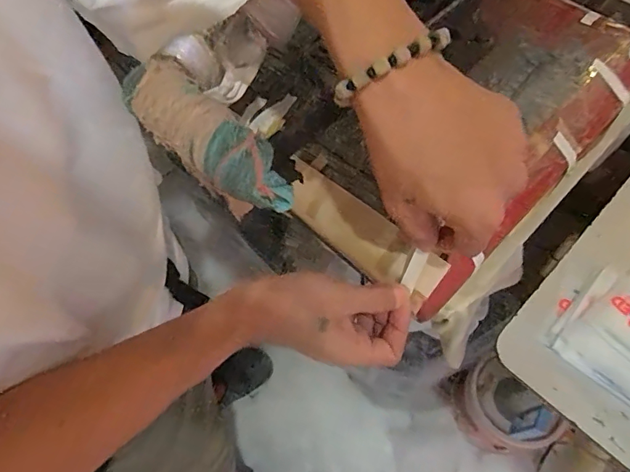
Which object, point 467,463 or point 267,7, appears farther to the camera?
point 467,463

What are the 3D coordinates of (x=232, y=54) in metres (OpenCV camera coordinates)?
(-0.065, -0.143, 0.352)

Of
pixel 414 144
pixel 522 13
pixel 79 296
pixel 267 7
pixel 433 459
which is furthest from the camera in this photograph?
pixel 433 459

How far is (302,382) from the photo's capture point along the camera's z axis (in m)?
1.216

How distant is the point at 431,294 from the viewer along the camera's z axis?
0.360m

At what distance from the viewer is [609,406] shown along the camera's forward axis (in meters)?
0.445

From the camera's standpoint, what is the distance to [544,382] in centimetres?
46.3

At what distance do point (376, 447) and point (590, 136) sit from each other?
3.057ft

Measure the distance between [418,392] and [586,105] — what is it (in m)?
0.893

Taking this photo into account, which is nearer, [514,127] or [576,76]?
[514,127]

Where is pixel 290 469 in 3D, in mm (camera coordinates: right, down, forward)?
(-62, 582, 1113)

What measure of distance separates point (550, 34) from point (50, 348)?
53.3 cm

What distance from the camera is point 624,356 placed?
17.87 inches

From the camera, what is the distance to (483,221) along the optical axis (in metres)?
0.251

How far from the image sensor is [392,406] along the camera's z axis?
1150 mm

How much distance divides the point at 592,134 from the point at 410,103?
0.274 meters

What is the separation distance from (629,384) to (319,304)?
35.0cm

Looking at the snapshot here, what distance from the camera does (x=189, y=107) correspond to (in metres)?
0.298

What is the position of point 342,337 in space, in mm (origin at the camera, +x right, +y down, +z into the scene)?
(20, 74, 328)

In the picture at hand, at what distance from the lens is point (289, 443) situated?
1147 millimetres

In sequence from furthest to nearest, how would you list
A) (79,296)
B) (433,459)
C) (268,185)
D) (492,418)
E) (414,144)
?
(433,459) → (492,418) → (79,296) → (268,185) → (414,144)

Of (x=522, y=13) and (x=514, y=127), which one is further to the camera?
(x=522, y=13)

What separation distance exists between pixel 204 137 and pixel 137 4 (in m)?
0.460
